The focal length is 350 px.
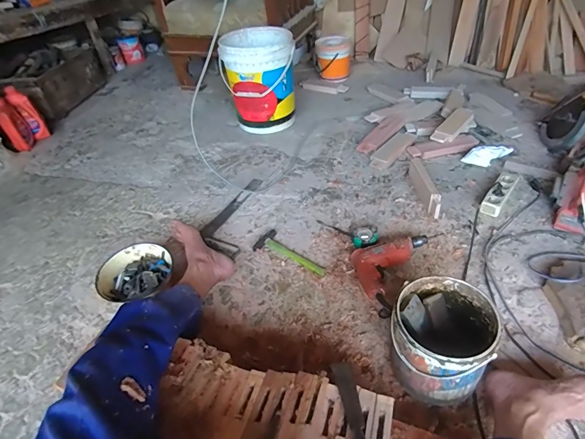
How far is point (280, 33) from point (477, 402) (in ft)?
5.003

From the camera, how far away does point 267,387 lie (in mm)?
628

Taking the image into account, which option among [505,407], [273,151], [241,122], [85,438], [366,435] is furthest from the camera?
[241,122]

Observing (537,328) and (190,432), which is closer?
(190,432)

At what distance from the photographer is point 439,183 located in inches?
46.94

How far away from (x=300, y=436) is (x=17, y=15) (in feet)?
6.906

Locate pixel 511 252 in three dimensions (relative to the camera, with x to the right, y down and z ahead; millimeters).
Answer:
(603, 90, 943)

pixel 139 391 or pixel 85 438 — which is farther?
pixel 139 391

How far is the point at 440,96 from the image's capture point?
164.6 centimetres

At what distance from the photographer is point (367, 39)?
7.127ft

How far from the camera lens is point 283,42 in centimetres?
138.1

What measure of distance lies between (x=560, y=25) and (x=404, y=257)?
1.783m

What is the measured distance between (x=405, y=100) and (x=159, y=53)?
182.9 cm

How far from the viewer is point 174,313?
76.5 centimetres

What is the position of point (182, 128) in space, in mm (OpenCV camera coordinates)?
(-517, -433, 1693)

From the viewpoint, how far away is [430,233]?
3.345 ft

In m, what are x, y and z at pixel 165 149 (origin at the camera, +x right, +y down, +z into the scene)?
(-0.545, -0.305, 1.558)

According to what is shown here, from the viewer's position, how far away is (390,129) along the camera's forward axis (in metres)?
1.441

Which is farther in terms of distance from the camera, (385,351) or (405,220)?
(405,220)

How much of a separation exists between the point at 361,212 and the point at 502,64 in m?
1.406

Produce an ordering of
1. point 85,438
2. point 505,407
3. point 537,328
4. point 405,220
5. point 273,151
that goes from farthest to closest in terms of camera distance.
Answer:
point 273,151 → point 405,220 → point 537,328 → point 505,407 → point 85,438

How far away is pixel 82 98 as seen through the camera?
6.403 ft

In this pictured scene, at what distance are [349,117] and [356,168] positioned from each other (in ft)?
1.319
